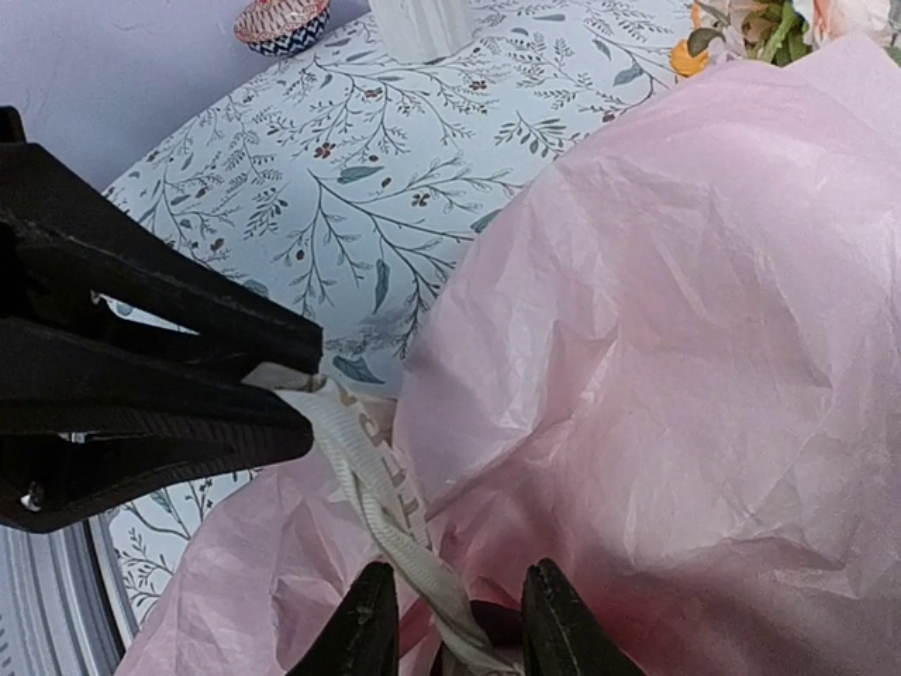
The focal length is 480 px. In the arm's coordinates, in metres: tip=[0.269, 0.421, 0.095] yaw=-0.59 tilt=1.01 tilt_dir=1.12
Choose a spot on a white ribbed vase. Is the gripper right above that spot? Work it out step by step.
White ribbed vase: pixel (424, 31)
Going straight down, the gripper lands at: (459, 580)
Gap right in the picture ≈ -0.030 m
Gap up in the picture ≈ 0.388 m
Picture right, in the arm's axes = (cos(yaw), sin(yaw)) = (cos(-0.59), sin(-0.59)) = (0.831, -0.556)
Picture up, in the arm's axes = (-sin(yaw), cos(yaw)) = (0.556, 0.831)
Move = gap right × picture right + gap up × picture up = -0.030 × (0.831, -0.556) + 0.388 × (0.556, 0.831) = (0.191, 0.339) m
Target = tip + move = (0.269, 0.421) + (0.191, 0.339) = (0.460, 0.760) m
Length of the move = √(0.191² + 0.339²) = 0.389 m
Lined up (within 0.02 m)? 0.389 ≥ 0.02, so no
